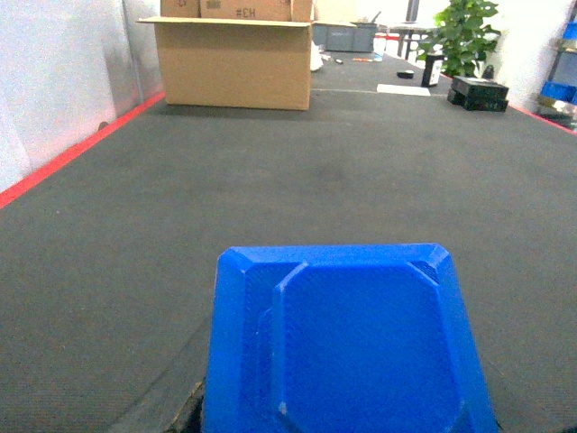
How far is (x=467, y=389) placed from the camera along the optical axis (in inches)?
2.40

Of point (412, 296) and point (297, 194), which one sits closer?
point (412, 296)

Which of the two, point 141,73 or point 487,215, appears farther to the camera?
point 141,73

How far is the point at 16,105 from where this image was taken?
67.8 centimetres

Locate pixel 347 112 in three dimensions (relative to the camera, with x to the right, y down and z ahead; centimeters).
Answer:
(16.3, -36.0, 116.8)

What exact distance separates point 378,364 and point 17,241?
0.591 metres

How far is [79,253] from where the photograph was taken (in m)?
0.481

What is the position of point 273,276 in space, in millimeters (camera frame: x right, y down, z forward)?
(-4, 10, 67)

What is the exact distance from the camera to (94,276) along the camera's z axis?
0.441 m

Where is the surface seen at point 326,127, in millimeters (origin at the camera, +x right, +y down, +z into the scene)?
(84, -270, 1016)

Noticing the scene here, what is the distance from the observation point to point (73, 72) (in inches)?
33.09

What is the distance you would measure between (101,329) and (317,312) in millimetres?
380

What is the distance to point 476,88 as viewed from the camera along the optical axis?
1.216m

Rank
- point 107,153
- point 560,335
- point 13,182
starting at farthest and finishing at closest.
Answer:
1. point 107,153
2. point 13,182
3. point 560,335

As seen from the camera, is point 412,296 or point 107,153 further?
point 107,153

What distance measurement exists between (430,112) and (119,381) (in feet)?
3.906

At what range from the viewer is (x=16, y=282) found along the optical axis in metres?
0.426

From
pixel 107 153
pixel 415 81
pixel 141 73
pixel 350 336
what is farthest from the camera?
pixel 415 81

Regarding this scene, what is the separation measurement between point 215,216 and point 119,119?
0.662 meters

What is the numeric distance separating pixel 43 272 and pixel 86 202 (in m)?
0.192

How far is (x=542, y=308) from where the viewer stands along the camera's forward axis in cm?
41.7

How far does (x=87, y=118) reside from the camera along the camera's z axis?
2.943 feet

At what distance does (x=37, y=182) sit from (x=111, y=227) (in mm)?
247
